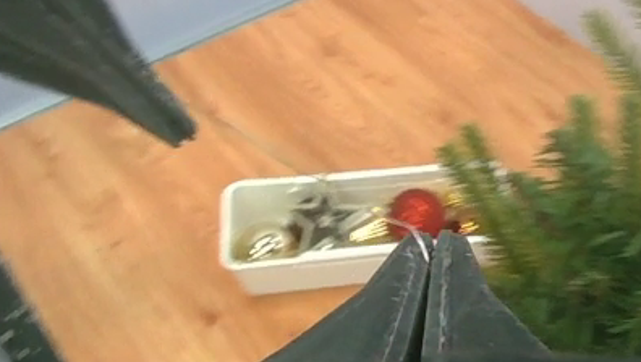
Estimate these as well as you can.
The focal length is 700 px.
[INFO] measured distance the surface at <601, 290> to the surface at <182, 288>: 19.5 inches.
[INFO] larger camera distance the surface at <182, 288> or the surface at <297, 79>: The surface at <297, 79>.
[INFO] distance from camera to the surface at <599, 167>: 10.5 inches.
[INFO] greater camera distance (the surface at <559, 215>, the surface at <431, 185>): The surface at <431, 185>.
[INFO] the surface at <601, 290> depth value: 10.4 inches.
